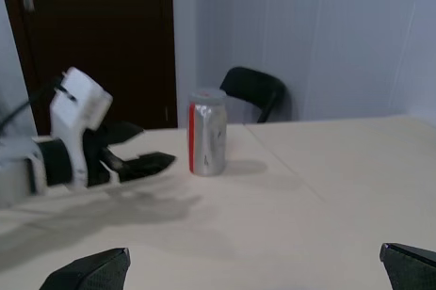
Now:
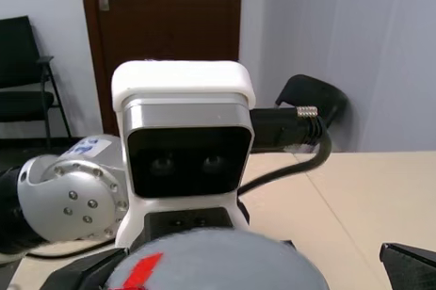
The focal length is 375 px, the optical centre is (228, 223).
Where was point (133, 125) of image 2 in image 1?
moved
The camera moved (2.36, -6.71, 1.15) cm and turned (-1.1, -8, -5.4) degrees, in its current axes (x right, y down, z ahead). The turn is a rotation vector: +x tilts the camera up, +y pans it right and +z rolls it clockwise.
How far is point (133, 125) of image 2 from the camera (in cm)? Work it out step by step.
Same point in image 1: it moved, so can't triangulate
Depth ≈ 11.2 cm
